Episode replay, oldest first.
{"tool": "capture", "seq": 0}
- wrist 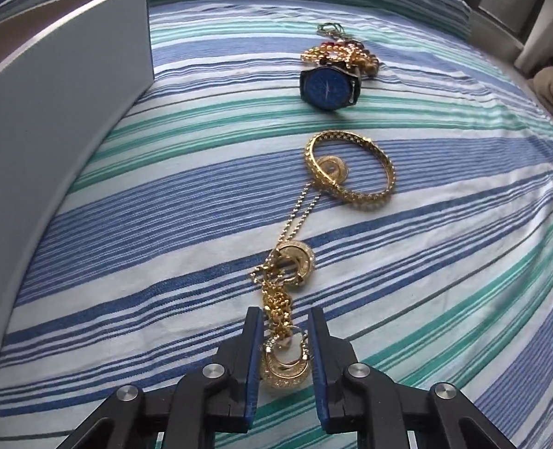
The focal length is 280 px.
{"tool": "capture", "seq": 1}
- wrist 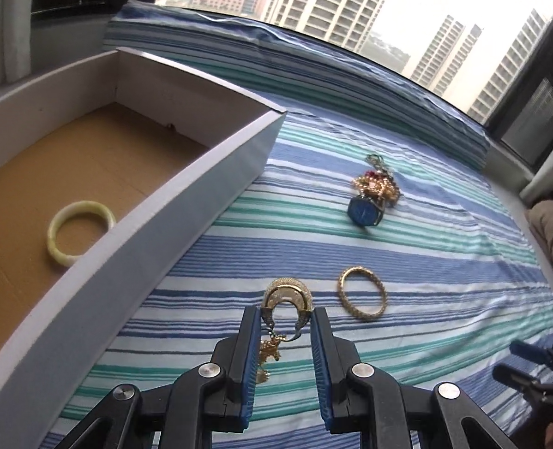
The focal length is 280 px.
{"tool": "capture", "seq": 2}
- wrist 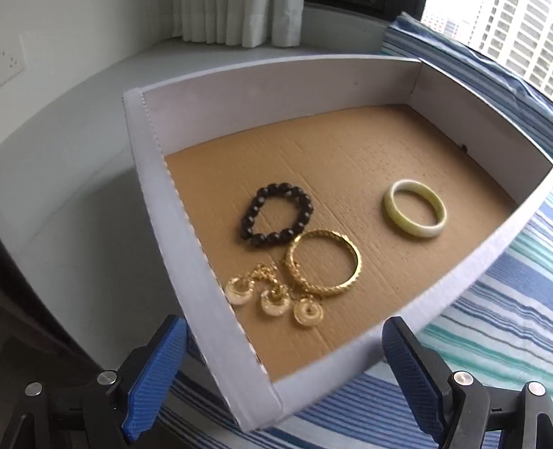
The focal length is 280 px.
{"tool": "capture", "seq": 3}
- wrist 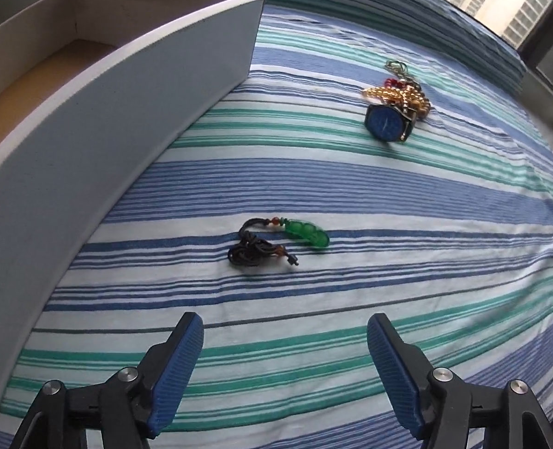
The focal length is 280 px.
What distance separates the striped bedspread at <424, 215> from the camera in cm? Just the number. 23.9
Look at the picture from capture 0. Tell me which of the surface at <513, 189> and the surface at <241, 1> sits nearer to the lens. surface at <513, 189>
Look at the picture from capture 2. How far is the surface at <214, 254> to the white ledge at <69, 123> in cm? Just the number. 42.4
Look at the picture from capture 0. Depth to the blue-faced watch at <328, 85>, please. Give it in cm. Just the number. 20.7
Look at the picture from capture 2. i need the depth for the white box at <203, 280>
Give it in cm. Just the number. 12.3
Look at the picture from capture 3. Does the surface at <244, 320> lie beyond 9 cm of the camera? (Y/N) Y
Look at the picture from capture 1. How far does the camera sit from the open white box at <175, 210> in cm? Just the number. 20.2
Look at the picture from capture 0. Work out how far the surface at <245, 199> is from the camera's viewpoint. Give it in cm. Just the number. 16.6
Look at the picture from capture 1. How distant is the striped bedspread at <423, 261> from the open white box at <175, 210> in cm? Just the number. 36.0
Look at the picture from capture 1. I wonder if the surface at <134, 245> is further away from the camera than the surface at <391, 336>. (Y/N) N
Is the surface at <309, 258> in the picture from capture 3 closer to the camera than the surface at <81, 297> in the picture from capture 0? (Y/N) N
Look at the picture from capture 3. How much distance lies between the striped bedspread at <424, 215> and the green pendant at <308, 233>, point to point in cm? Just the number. 12.4
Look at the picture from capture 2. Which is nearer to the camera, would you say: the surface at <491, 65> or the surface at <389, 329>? surface at <389, 329>
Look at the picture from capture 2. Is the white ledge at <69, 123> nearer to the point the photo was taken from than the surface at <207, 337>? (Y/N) N
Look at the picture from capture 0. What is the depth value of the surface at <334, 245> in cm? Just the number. 15.8
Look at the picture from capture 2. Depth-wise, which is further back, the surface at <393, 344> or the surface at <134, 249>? surface at <134, 249>
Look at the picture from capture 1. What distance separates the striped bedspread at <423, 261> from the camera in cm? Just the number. 39.1
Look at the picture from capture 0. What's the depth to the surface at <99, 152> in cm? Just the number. 17.1
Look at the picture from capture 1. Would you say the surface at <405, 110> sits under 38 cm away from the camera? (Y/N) N
